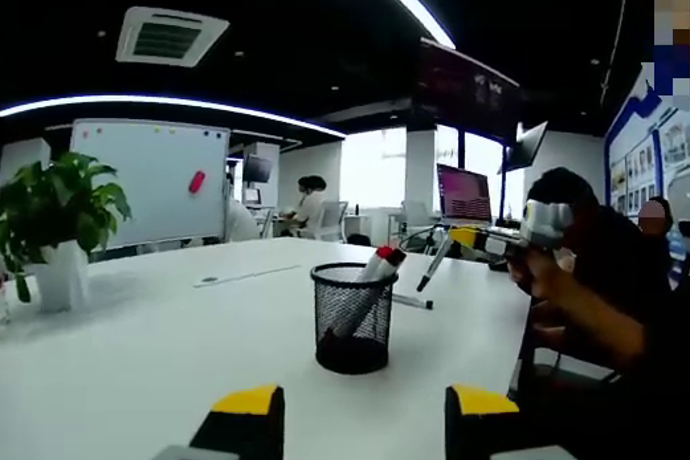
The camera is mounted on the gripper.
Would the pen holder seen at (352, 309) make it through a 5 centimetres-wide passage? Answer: no
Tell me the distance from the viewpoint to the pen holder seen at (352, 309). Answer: 25.5 centimetres
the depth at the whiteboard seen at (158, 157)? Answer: 101.3 centimetres
